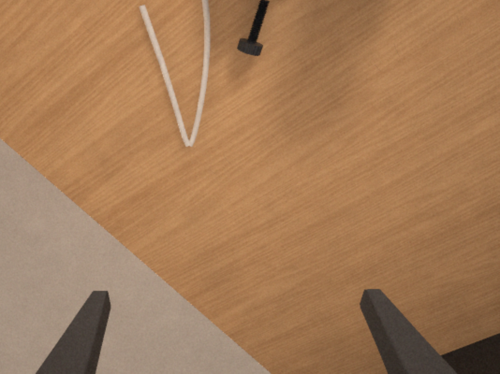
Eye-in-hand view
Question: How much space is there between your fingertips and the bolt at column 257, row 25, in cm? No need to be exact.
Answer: 29 centimetres

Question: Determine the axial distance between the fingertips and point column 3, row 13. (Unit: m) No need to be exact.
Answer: 0.30 metres

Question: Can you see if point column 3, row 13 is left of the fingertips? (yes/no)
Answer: Yes

